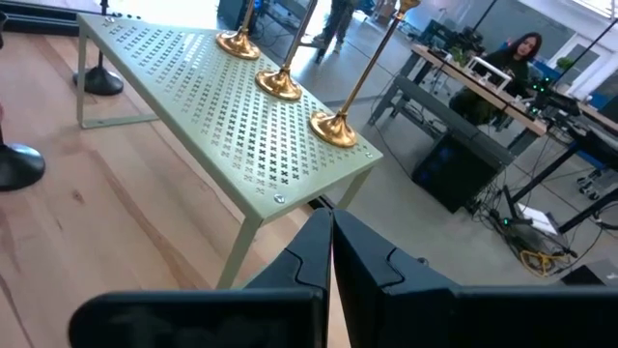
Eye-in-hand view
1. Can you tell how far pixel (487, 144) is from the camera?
It's roughly 2401 mm from the lens.
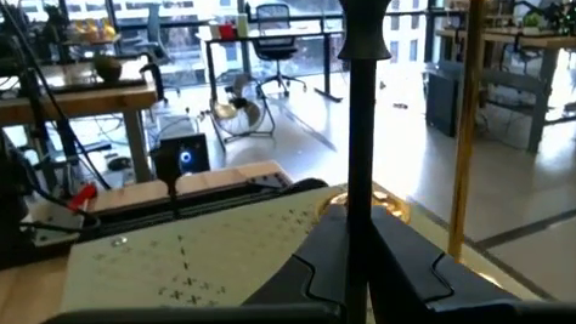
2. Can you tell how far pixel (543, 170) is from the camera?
It's roughly 2530 mm from the lens.
